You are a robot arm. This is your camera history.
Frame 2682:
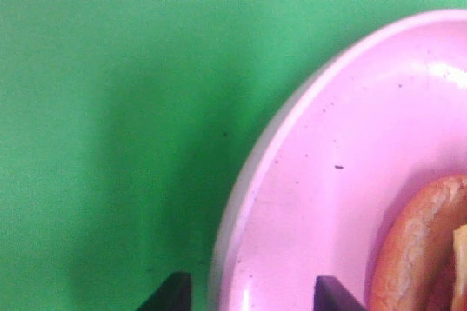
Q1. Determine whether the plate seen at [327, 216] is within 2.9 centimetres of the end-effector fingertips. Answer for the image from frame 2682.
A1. no

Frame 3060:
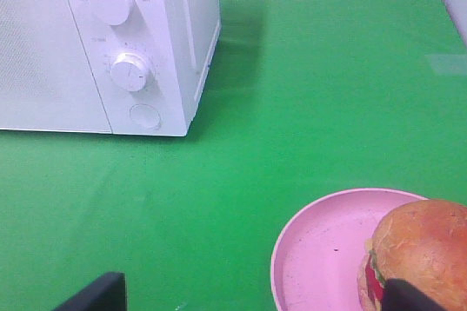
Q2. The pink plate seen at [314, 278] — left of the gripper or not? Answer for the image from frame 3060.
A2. no

